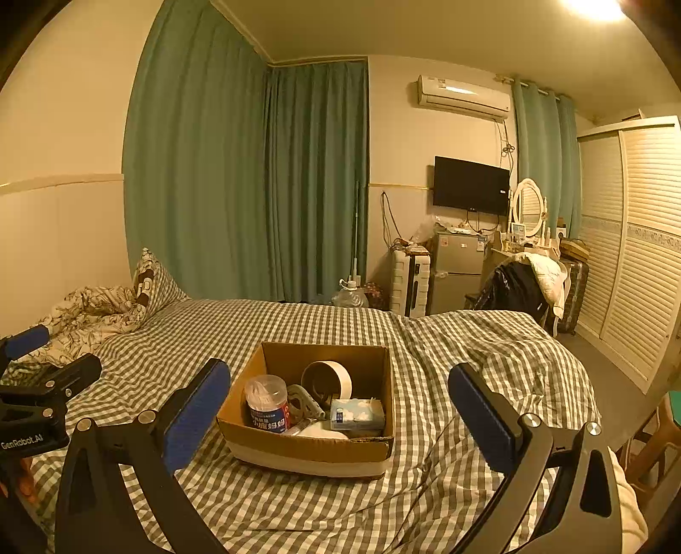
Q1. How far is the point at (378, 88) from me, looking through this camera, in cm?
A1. 187.7 centimetres

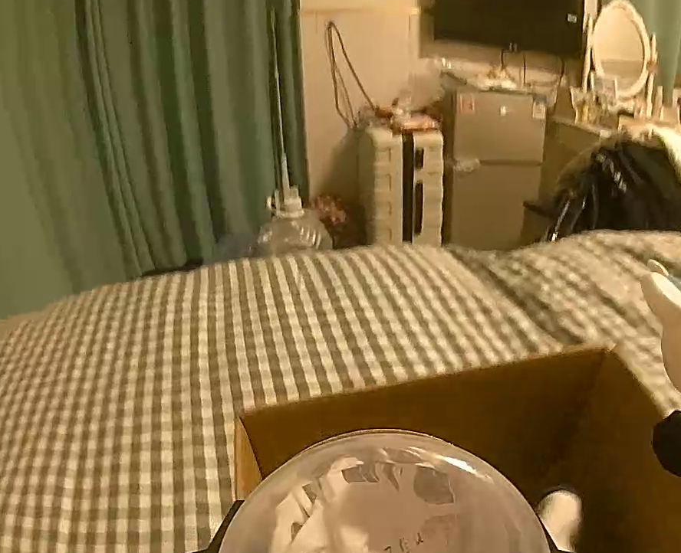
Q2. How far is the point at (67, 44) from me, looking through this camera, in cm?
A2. 157.3 centimetres

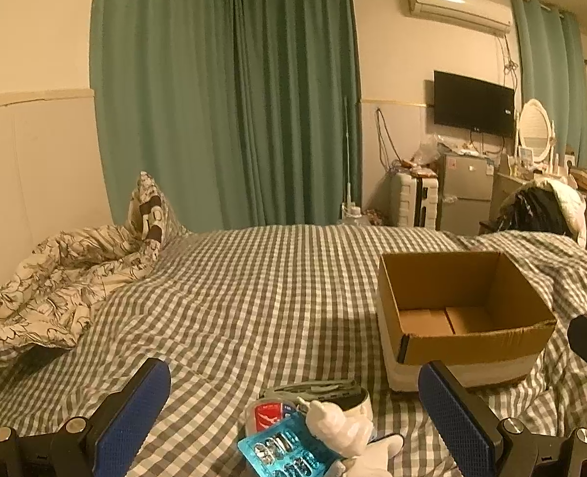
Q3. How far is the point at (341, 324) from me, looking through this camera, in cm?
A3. 46.5 centimetres

